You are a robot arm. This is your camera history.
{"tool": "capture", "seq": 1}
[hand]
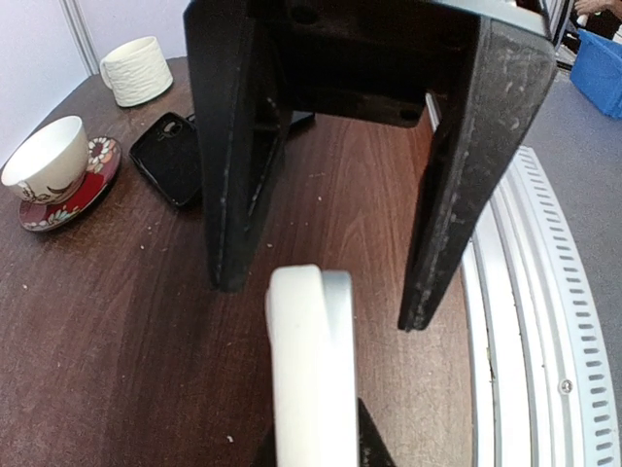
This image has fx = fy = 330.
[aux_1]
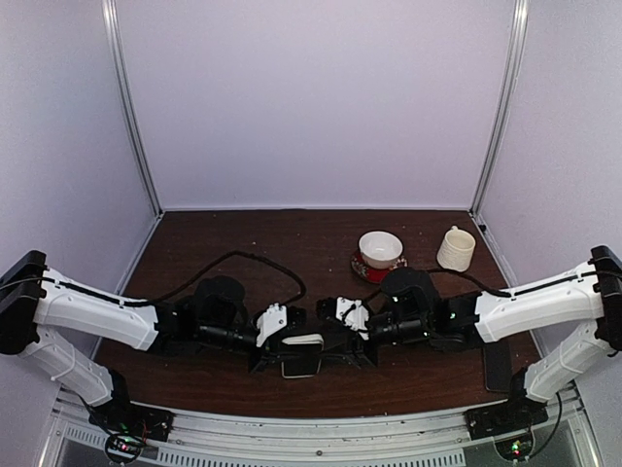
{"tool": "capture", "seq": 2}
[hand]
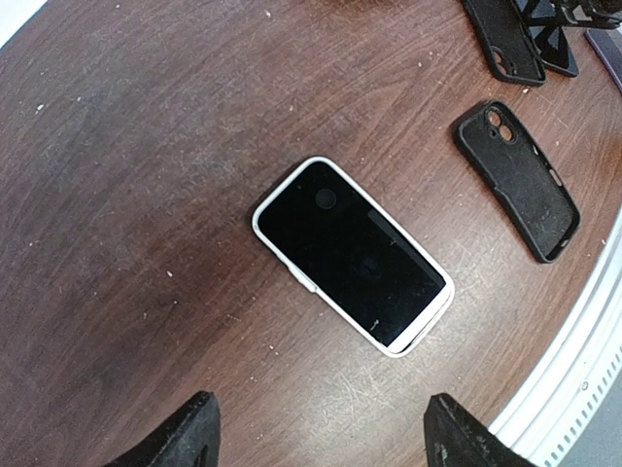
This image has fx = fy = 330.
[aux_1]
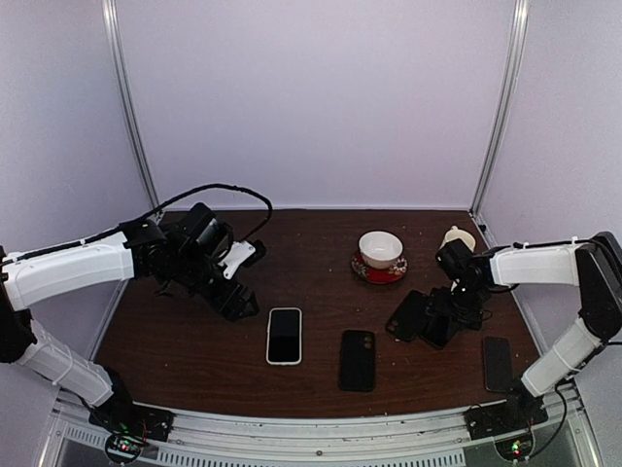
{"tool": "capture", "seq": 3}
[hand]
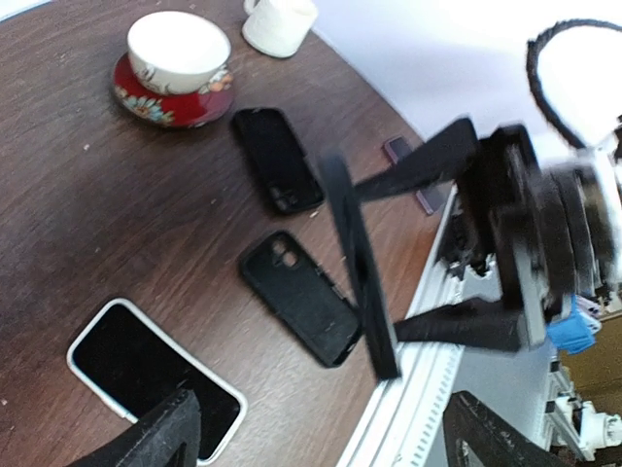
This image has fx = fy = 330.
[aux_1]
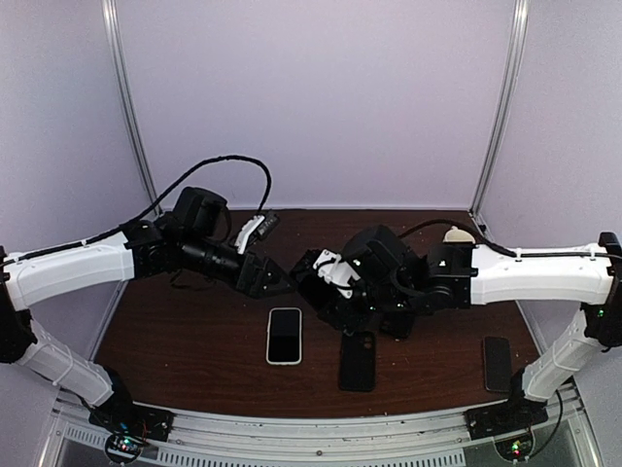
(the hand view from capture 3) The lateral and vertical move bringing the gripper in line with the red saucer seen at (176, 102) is 7 inches to the left and 4 inches up.
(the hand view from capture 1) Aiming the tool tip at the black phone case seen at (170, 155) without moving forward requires 7 inches to the left and 2 inches up.
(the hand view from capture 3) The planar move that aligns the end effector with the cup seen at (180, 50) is 6 inches to the left and 6 inches up.
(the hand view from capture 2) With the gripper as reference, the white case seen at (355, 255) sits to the right.
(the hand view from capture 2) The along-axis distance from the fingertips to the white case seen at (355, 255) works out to 6 inches.
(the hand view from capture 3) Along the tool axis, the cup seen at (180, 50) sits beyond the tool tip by 11 inches.
